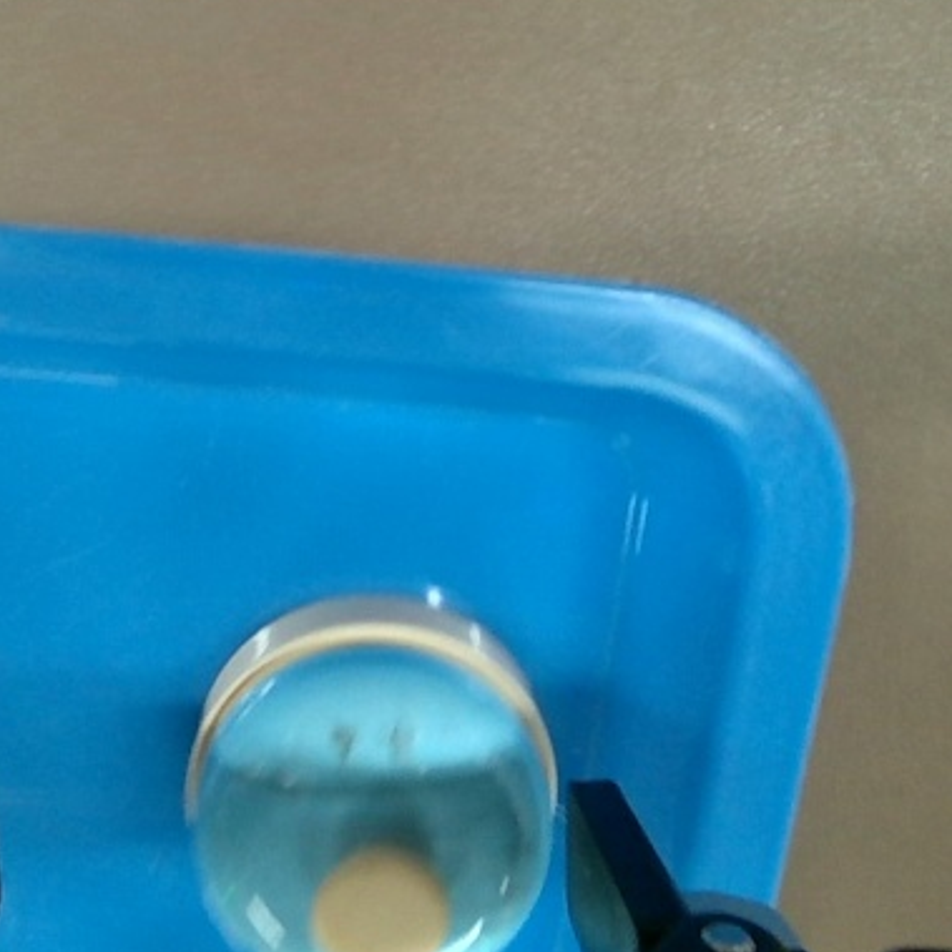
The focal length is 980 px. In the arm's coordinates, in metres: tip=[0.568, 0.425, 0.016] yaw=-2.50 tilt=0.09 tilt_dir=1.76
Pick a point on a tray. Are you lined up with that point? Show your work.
Tray: at (742, 599)
Where the gripper would land: (280, 802)
Gap right in the image ≈ 0.071 m
Gap up in the image ≈ 0.040 m
Image right, in the arm's axes = (cos(yaw), sin(yaw)) = (cos(-2.50), sin(-2.50)) = (-0.801, -0.598)
Image up, in the arm's axes = (-sin(yaw), cos(yaw)) = (0.598, -0.801)
Move = gap right × image right + gap up × image up = 0.071 × (-0.801, -0.598) + 0.040 × (0.598, -0.801) = (-0.033, -0.074) m
Target = tip + move = (0.568, 0.425) + (-0.033, -0.074) = (0.535, 0.351) m
Length of the move = √((-0.033)² + (-0.074)²) = 0.081 m
Lined up (within 0.02 m)? 0.081 ≥ 0.02, so no
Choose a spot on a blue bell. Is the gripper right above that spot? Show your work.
Blue bell: at (370, 797)
Where the gripper would land: (280, 802)
Gap right in the image ≈ 0.015 m
Gap up in the image ≈ 0.012 m
Image right, in the arm's axes = (cos(yaw), sin(yaw)) = (cos(-2.50), sin(-2.50)) = (-0.801, -0.598)
Image up, in the arm's axes = (-sin(yaw), cos(yaw)) = (0.598, -0.801)
Move = gap right × image right + gap up × image up = 0.015 × (-0.801, -0.598) + 0.012 × (0.598, -0.801) = (-0.005, -0.019) m
Target = tip + move = (0.568, 0.425) + (-0.005, -0.019) = (0.563, 0.406) m
Length of the move = √((-0.005)² + (-0.019)²) = 0.01965 m
Lined up (within 0.02 m)? 0.01965 < 0.02, so yes
